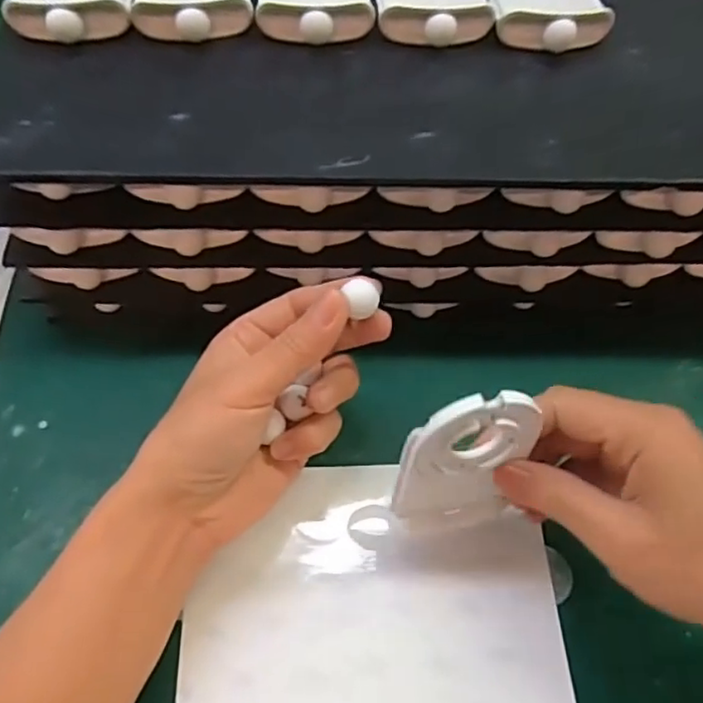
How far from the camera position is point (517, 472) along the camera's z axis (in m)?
0.261

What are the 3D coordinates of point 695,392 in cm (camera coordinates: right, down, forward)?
(19.7, 2.4, 36.0)

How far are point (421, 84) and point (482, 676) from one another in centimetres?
28.5

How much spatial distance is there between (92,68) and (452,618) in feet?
1.046

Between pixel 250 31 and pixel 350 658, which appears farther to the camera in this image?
pixel 250 31

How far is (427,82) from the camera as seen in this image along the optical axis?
0.330 m

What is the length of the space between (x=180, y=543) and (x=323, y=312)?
0.361ft

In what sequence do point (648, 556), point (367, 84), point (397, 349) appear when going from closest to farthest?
point (648, 556) < point (367, 84) < point (397, 349)

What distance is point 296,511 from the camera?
31.6 cm

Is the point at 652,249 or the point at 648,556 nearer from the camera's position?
the point at 648,556

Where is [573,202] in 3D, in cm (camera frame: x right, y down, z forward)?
(10.6, -7.0, 30.6)

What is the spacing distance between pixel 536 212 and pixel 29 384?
286 millimetres

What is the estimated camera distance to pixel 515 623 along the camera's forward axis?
289 mm

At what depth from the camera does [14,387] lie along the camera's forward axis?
0.357 meters

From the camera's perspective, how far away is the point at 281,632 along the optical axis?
0.921 ft

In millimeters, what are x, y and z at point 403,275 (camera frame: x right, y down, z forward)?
(28, -41, 348)

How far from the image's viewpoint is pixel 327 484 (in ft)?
1.066

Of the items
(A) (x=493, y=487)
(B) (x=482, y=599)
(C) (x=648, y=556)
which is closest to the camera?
(C) (x=648, y=556)

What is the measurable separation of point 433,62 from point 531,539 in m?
0.247

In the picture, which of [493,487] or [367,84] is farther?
[367,84]

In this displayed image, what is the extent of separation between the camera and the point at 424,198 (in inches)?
12.11

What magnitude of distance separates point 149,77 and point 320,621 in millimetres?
273

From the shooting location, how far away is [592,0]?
0.348 m
